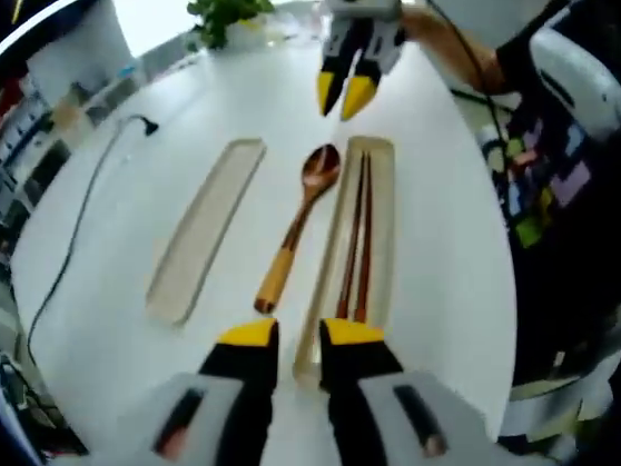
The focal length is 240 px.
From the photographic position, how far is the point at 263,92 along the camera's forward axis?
37.7 cm

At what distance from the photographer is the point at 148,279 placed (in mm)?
189

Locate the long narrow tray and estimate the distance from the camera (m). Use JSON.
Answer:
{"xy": [382, 191], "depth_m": 0.214}

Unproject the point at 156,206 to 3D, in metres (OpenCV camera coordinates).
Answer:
(-0.192, -0.031, 0.243)

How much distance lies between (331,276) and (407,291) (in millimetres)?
61

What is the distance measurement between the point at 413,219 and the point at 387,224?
2.6 centimetres

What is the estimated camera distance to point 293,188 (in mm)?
232

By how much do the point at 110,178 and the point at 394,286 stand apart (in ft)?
1.562

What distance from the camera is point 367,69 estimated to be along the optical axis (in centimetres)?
17.3

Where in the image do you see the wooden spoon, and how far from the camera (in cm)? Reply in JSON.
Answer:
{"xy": [297, 226], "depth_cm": 19.8}

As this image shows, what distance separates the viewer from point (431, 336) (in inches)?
5.59

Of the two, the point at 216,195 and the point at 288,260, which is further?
the point at 216,195

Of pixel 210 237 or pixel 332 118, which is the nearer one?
pixel 210 237

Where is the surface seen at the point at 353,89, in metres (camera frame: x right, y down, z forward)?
(0.041, -0.131, 0.182)

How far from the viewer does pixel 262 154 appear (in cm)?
26.7

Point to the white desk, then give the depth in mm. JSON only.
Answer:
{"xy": [117, 276], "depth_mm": 193}

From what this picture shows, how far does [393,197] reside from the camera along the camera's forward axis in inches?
8.29

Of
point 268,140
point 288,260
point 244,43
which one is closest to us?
point 288,260

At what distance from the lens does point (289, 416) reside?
123 mm

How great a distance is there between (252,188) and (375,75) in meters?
0.172
